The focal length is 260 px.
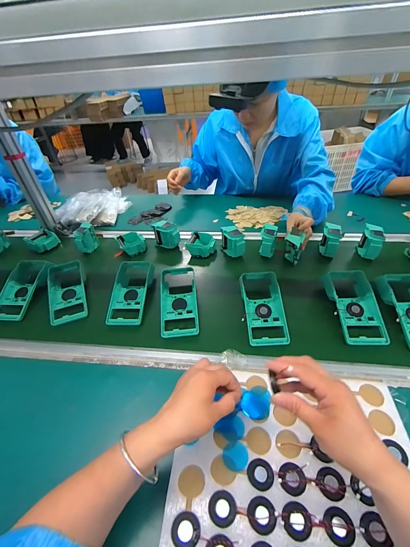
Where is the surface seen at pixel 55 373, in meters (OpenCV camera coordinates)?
(-0.295, 0.199, 0.510)

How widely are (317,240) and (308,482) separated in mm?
616

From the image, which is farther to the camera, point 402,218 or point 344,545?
point 402,218

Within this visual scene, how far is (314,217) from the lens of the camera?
0.81 metres

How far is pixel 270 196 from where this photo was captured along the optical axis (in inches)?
43.31

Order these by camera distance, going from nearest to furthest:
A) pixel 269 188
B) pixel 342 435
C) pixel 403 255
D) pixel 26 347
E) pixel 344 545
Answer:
pixel 342 435 < pixel 344 545 < pixel 26 347 < pixel 403 255 < pixel 269 188

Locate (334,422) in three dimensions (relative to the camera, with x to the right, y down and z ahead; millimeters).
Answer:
(126, 144, 249)

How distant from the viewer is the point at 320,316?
57.0cm

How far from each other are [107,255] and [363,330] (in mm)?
731

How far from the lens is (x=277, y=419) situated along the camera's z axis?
389mm

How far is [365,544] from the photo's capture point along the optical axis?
0.953ft

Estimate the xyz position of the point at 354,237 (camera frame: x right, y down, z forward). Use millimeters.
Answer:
(449, -107, 774)

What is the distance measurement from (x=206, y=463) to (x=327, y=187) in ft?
2.71

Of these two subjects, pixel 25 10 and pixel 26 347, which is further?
pixel 26 347

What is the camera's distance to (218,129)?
956 millimetres

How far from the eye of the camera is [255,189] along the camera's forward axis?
1.03 meters

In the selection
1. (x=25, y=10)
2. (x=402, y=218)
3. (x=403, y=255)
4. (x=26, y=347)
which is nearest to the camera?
(x=25, y=10)

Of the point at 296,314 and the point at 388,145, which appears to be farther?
the point at 388,145

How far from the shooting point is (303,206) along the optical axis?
784 mm

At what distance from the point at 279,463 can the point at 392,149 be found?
3.537ft

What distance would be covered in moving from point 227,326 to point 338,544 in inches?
14.43

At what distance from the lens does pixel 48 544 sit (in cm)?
25.1

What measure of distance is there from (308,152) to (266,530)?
37.65 inches
